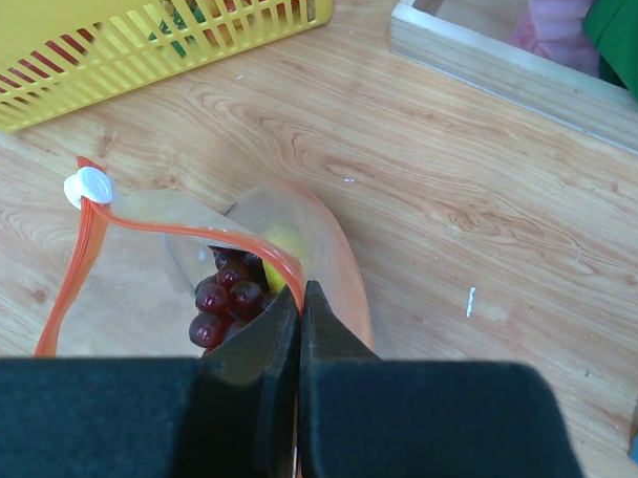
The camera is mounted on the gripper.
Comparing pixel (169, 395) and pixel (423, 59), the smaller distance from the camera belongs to pixel (169, 395).
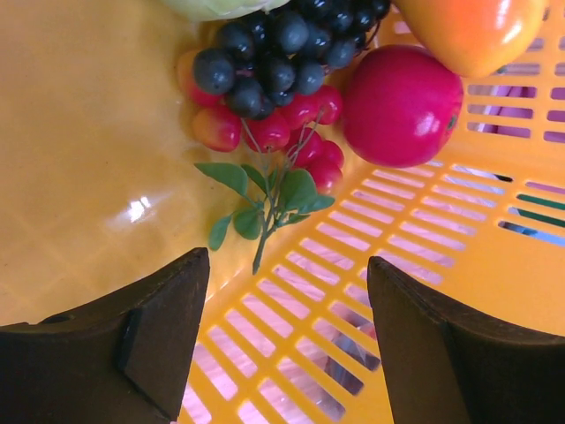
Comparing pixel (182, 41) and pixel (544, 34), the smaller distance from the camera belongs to pixel (182, 41).
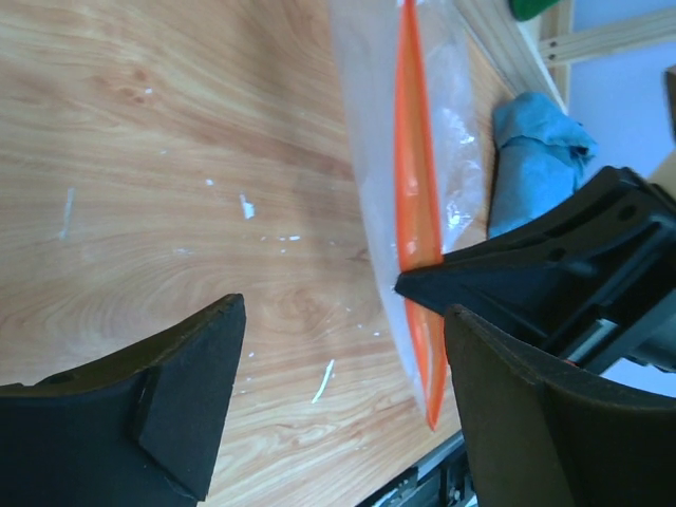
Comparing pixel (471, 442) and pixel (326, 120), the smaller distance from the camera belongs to pixel (471, 442).
